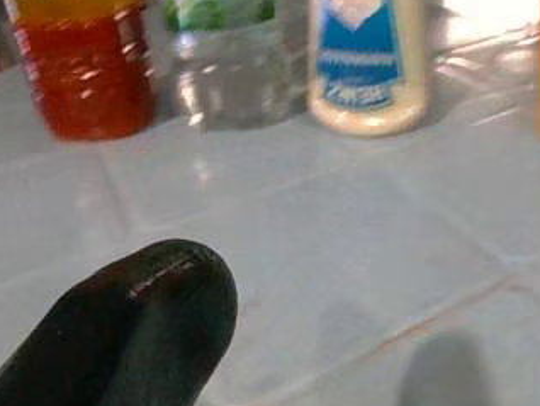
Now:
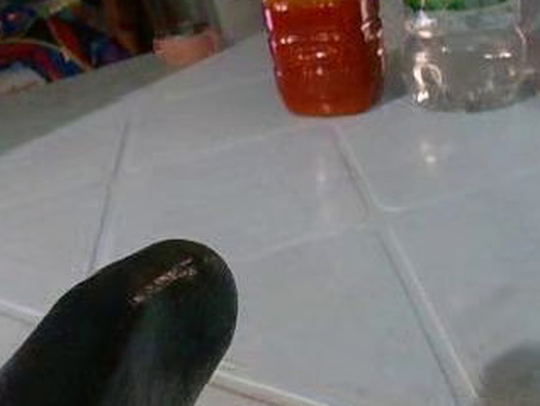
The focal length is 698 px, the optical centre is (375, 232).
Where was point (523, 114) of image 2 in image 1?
[292, 130]
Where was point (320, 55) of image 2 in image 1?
[81, 77]
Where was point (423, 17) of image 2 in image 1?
[183, 38]
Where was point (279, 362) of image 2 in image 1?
hidden
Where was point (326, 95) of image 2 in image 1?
[93, 118]
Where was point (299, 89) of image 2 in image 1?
[62, 112]
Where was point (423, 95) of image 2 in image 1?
[198, 115]
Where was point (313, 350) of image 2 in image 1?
hidden
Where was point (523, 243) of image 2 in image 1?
[277, 252]
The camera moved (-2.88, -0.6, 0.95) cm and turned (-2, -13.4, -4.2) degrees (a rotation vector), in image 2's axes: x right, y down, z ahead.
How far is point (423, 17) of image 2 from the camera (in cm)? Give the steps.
In image 1: (183, 38)
Lens distortion: small
Corrected for the turn = (183, 38) rotated by (2, 13.4, 4.2) degrees = (365, 11)
Disparity in x = 365 − 423 = -58 px
Pixels from centre = 365 − 375 = -10 px
Depth = (focal length × move right − pixels from centre × move ahead) / disparity = (698 × (-2.88) − (-10) × 0.95) / (-58) = (-2010.24 − (-9.5)) / (-58) = -2000.74 / (-58) = 34.5 cm
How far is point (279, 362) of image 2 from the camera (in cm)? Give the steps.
In image 1: hidden, so can't triangulate
Depth by eye ≈ 20.8 cm
